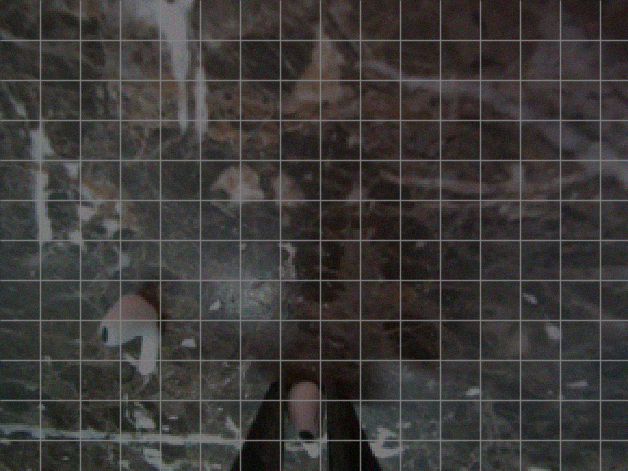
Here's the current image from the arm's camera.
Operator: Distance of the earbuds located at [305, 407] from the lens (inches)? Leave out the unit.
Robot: 3.2
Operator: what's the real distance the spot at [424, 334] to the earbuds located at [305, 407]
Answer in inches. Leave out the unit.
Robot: 1.7
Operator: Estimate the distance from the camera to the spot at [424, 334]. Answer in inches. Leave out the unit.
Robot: 3.3
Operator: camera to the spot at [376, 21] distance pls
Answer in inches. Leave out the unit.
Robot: 2.5
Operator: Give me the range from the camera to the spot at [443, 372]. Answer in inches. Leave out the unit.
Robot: 3.4
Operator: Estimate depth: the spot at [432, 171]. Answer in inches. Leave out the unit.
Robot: 2.8
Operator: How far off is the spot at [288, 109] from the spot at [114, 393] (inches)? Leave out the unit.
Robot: 5.2
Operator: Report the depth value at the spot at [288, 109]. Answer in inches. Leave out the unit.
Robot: 2.8
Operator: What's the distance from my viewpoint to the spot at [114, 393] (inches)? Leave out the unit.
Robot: 4.3
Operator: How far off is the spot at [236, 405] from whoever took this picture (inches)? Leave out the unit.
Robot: 4.0
